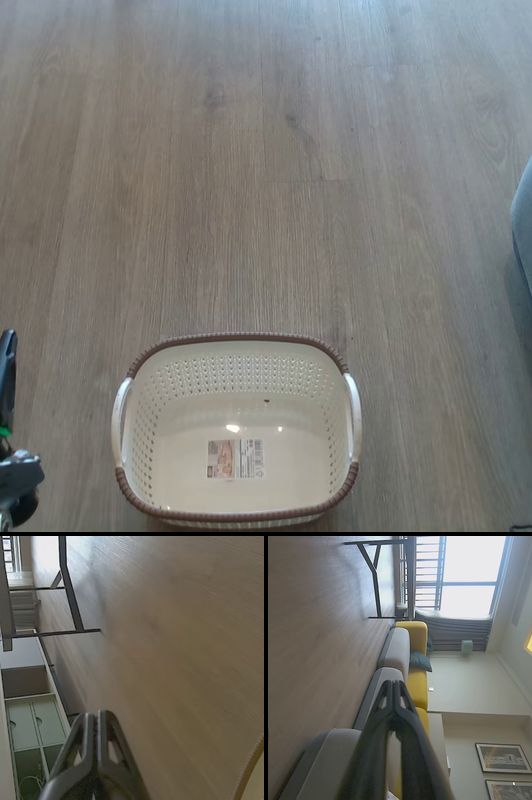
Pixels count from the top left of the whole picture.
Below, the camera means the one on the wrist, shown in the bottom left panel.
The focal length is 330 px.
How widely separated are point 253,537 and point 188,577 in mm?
226

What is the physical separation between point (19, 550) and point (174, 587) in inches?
107.26

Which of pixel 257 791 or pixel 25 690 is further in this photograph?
pixel 25 690

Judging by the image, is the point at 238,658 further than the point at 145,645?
No

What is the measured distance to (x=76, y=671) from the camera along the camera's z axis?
6.813 feet

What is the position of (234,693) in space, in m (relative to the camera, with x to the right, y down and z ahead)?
(0.215, 0.053, 0.728)

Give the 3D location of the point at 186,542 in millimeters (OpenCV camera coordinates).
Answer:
(133, -306, 821)

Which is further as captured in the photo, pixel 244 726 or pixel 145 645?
pixel 145 645

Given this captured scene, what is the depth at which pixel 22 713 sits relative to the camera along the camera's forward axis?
1.831 meters

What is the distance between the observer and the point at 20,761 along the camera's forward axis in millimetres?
1647

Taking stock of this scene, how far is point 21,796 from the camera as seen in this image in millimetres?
1610

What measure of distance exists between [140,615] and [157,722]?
1.183ft

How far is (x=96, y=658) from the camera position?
5.423ft

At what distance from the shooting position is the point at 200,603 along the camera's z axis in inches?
31.34

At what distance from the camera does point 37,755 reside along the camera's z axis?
5.464 feet

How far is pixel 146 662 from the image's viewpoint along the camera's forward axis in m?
1.113

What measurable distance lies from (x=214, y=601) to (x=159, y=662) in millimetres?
325
